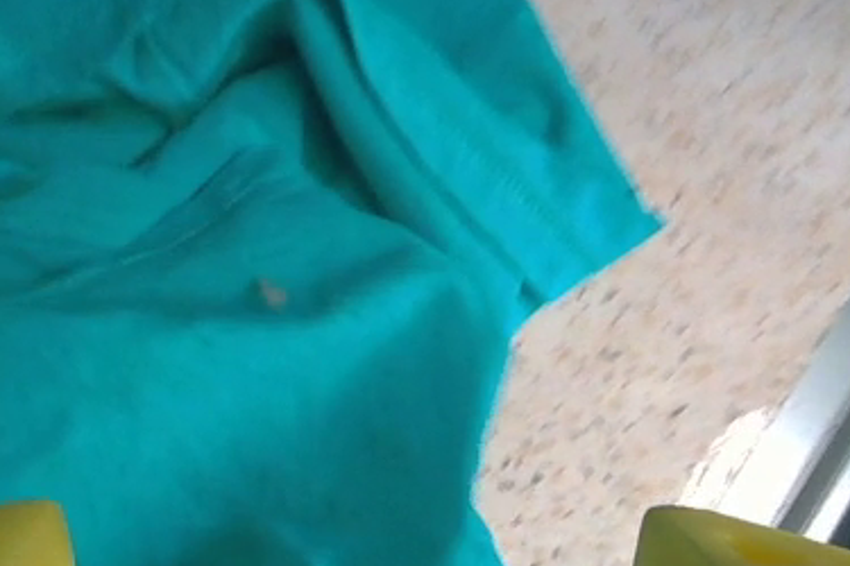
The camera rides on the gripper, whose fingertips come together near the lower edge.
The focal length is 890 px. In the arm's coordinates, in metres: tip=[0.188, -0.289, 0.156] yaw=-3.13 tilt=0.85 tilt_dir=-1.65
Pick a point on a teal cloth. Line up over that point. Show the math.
Teal cloth: pixel (162, 216)
Going straight down, the gripper lands at: (298, 564)
Error right in the picture ≈ -0.036 m
Error up in the picture ≈ 0.076 m
Picture right, in the arm's axes = (cos(yaw), sin(yaw)) = (cos(-3.13), sin(-3.13)) = (-1.000, -0.012)
Picture up, in the arm's axes = (-sin(yaw), cos(yaw)) = (0.012, -1.000)
Move = error right × picture right + error up × picture up = -0.036 × (-1.000, -0.012) + 0.076 × (0.012, -1.000) = (0.037, -0.076) m
Target = tip + move = (0.188, -0.289) + (0.037, -0.076) = (0.225, -0.365) m
Distance to move = √(0.037² + (-0.076)²) = 0.085 m
Lined up already (within 0.02 m)? 0.085 ≥ 0.02, so no
